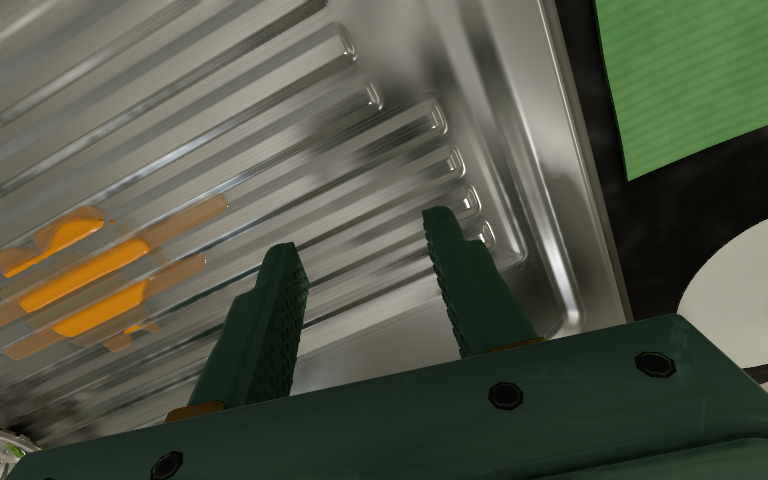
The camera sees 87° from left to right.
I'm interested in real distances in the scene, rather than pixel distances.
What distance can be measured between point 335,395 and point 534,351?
32mm

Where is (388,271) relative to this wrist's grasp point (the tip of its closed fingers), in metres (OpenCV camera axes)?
(0.010, 0.014, 0.073)

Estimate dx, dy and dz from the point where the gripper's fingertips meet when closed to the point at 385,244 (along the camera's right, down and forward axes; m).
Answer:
(0.008, -0.001, 0.064)

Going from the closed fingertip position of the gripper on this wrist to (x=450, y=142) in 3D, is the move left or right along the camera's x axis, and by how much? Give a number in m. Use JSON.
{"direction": "right", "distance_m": 0.040}

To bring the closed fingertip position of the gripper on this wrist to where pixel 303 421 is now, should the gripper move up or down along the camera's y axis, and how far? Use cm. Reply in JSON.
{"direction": "down", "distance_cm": 2.4}

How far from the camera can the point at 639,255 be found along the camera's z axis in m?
0.222

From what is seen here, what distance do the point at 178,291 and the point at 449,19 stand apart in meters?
0.192

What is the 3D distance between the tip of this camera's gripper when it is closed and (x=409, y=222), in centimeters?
6.3

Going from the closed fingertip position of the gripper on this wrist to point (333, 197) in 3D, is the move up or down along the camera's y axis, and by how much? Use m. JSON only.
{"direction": "up", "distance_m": 0.024}

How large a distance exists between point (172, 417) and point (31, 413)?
0.271 m

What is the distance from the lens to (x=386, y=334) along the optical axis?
0.244 metres

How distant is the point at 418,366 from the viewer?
25.8 centimetres

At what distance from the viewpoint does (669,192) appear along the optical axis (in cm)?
20.5

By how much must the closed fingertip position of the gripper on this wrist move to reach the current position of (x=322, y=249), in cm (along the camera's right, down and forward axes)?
(-2.5, 0.2, 6.6)

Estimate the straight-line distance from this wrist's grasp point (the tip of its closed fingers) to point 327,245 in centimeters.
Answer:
6.9

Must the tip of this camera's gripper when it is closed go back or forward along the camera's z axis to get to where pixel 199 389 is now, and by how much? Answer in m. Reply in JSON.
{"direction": "back", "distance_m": 0.062}

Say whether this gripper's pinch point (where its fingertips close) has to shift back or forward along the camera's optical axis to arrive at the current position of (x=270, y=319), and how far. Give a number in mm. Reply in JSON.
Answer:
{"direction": "back", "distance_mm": 43}

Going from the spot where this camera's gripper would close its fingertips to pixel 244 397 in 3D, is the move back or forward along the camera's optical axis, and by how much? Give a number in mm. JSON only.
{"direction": "back", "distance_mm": 66}

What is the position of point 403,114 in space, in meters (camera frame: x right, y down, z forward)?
(0.009, -0.058, 0.187)

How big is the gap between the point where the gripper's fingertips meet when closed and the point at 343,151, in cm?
6.1
